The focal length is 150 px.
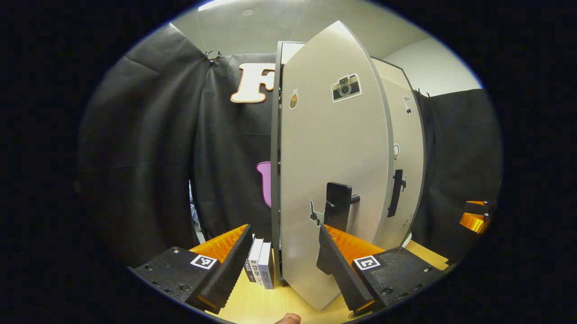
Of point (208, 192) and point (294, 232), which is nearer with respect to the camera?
point (294, 232)

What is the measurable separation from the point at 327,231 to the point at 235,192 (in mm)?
642

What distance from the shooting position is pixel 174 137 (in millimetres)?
436

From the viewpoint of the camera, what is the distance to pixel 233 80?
0.611 m

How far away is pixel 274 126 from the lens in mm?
319

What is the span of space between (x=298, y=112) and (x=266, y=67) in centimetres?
62.7

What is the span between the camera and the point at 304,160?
0.791 feet

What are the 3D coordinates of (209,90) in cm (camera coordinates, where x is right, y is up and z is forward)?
(-42.0, 45.2, 59.7)

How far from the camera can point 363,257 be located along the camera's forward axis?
0.214 ft

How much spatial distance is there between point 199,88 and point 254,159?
527mm

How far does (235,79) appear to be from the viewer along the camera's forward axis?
0.611 metres

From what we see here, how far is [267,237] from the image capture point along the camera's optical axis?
720 millimetres

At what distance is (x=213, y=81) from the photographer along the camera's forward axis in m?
0.603

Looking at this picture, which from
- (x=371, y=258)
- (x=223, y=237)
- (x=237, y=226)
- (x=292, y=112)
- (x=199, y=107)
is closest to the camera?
(x=371, y=258)

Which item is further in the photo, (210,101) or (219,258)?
(210,101)

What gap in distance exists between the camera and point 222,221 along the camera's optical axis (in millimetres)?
665

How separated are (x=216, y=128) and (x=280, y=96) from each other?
458 millimetres

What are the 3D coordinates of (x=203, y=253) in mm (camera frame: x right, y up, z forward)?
(-63, -75, 74)

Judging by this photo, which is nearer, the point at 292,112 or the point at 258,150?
the point at 292,112

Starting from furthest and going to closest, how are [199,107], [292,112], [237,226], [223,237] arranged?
[237,226] > [199,107] > [292,112] > [223,237]

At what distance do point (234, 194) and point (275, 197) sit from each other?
1.448 feet

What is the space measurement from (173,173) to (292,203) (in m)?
0.490

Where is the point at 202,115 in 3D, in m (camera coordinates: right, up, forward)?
(-0.424, 0.271, 0.586)
